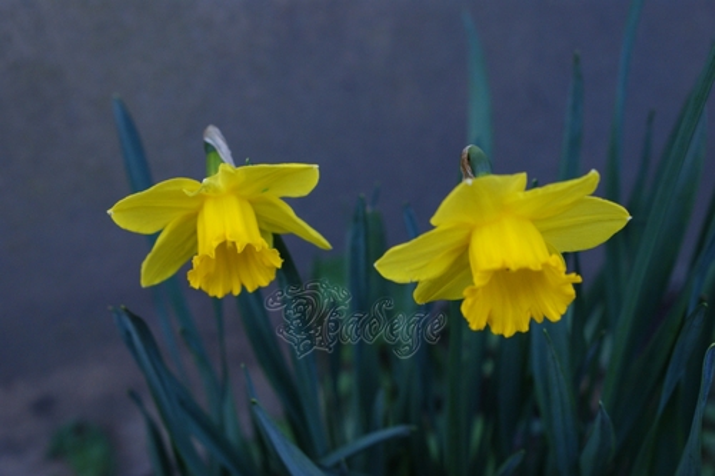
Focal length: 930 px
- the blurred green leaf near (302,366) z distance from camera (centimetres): 27.6
